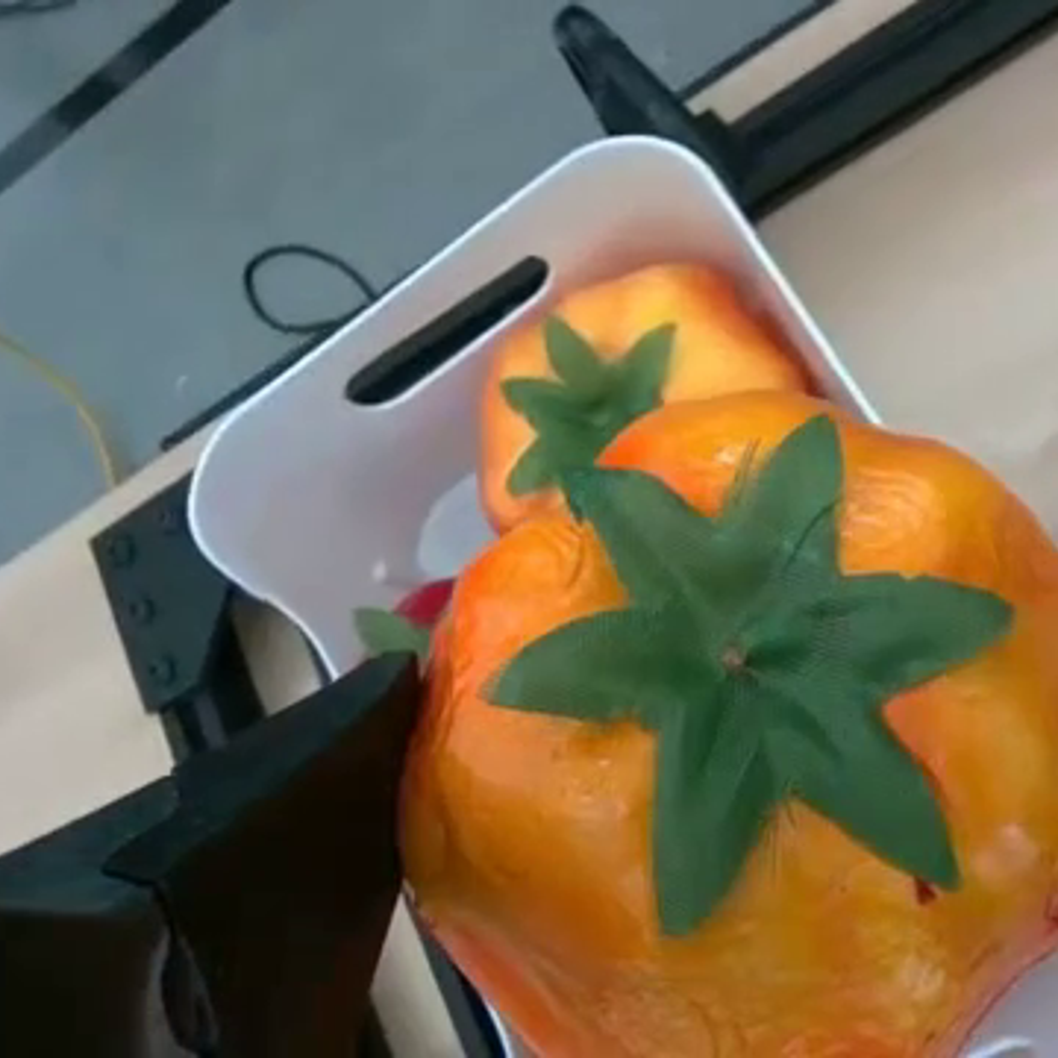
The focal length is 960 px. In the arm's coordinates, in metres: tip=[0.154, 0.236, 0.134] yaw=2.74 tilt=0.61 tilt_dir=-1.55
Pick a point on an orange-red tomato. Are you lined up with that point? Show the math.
Orange-red tomato: pixel (750, 706)
Where the gripper would land if lowered vertically: (761, 704)
Offset right in the picture ≈ 0.005 m
Offset up in the picture ≈ -0.001 m
Picture right, in the arm's axes = (cos(yaw), sin(yaw)) = (cos(2.74), sin(2.74)) = (-0.920, 0.391)
Picture up, in the arm's axes = (-sin(yaw), cos(yaw)) = (-0.391, -0.920)
Move = offset right × picture right + offset up × picture up = 0.005 × (-0.920, 0.391) + (-0.001) × (-0.391, -0.920) = (-0.004, 0.003) m
Target = tip + move = (0.154, 0.236) + (-0.004, 0.003) = (0.150, 0.239) m
Length of the move = √((-0.004)² + 0.003²) = 0.005 m
Lined up (within 0.02 m)? 0.005 < 0.02, so yes
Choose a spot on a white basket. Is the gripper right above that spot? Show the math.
White basket: pixel (360, 398)
Where the gripper would land if lowered vertically: (761, 704)
Offset right in the picture ≈ -0.109 m
Offset up in the picture ≈ 0.075 m
Picture right, in the arm's axes = (cos(yaw), sin(yaw)) = (cos(2.74), sin(2.74)) = (-0.920, 0.391)
Picture up, in the arm's axes = (-sin(yaw), cos(yaw)) = (-0.391, -0.920)
Move = offset right × picture right + offset up × picture up = -0.109 × (-0.920, 0.391) + 0.075 × (-0.391, -0.920) = (0.071, -0.112) m
Target = tip + move = (0.154, 0.236) + (0.071, -0.112) = (0.225, 0.124) m
Length of the move = √(0.071² + (-0.112)²) = 0.133 m
Lined up (within 0.02 m)? 0.133 ≥ 0.02, so no
